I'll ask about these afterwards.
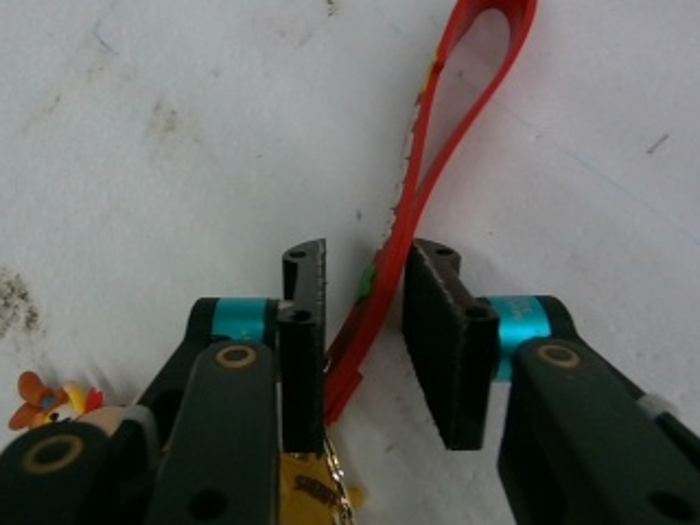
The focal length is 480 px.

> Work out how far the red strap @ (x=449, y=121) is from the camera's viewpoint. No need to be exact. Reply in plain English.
11 cm.
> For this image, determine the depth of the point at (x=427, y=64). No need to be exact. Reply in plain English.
Its depth is about 11 cm.
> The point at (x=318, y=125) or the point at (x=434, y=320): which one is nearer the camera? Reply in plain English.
The point at (x=434, y=320), it seems.
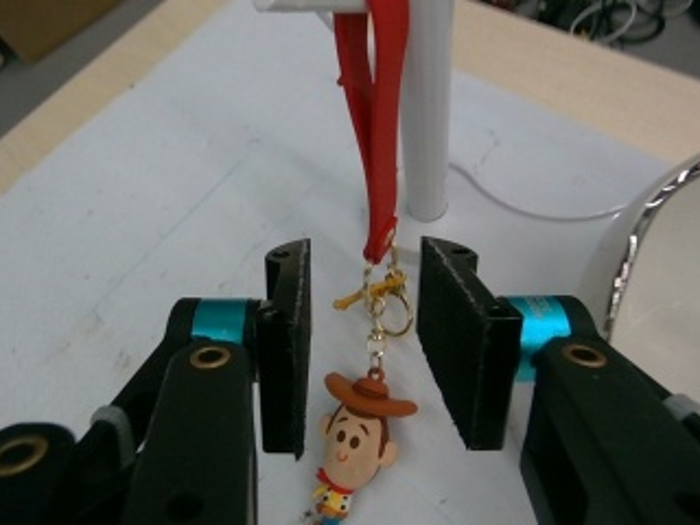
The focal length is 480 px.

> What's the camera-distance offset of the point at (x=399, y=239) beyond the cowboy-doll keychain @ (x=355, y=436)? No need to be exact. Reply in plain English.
That's about 5 cm.
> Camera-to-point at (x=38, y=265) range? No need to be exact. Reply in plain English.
29 cm.
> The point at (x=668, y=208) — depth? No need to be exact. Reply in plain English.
Its depth is about 15 cm.
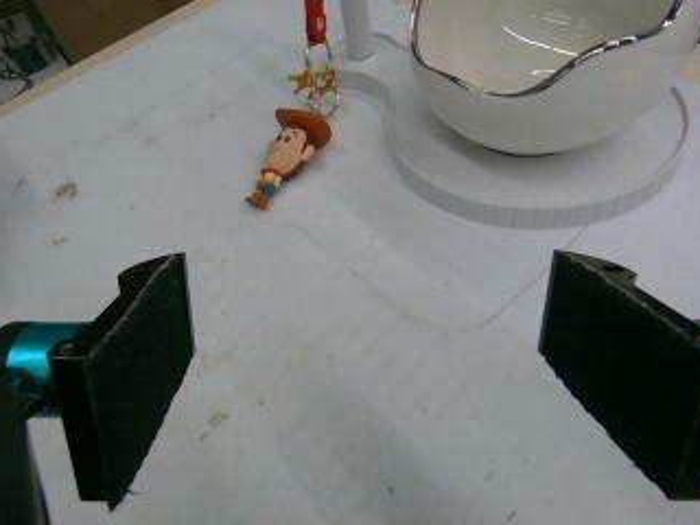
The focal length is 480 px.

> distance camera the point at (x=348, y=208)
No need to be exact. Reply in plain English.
Its depth is about 29 cm.
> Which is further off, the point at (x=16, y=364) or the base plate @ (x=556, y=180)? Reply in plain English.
The base plate @ (x=556, y=180), it's more distant.
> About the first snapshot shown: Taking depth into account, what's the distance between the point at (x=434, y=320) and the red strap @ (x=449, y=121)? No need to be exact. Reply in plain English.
About 5 cm.
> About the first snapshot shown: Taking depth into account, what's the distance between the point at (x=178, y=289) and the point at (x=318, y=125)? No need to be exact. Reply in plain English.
It's about 6 cm.
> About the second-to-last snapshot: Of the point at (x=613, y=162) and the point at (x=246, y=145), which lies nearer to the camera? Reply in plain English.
The point at (x=613, y=162), it seems.
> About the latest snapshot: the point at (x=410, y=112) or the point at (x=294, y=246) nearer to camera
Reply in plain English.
The point at (x=294, y=246), I think.
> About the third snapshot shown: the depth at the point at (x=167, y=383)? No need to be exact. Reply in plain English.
Somewhere near 9 cm.
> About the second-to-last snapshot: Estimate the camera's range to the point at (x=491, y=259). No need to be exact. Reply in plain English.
Maybe 23 cm.
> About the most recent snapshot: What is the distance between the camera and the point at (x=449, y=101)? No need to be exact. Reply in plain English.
Looks like 25 cm.
